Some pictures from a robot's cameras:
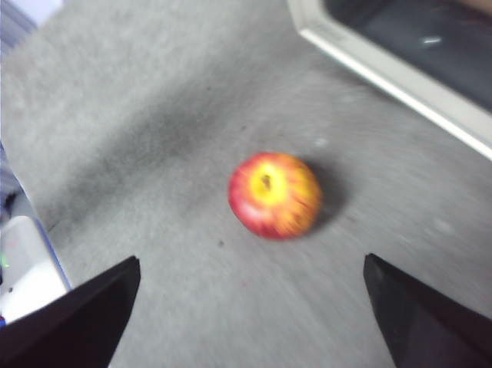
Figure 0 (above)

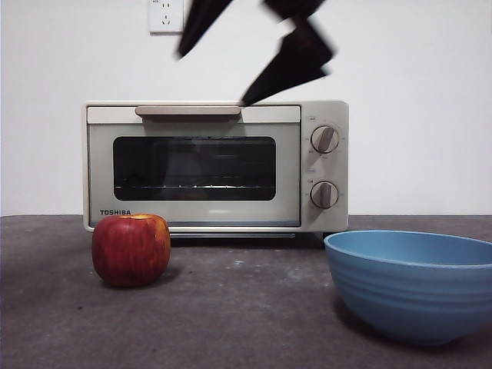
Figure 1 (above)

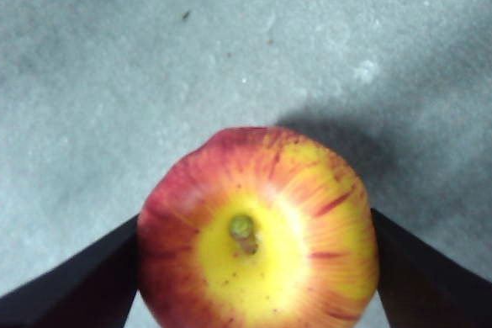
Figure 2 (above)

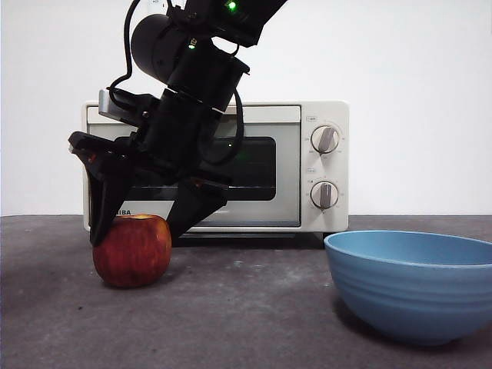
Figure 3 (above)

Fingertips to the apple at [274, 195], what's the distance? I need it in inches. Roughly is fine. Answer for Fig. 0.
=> 6 inches
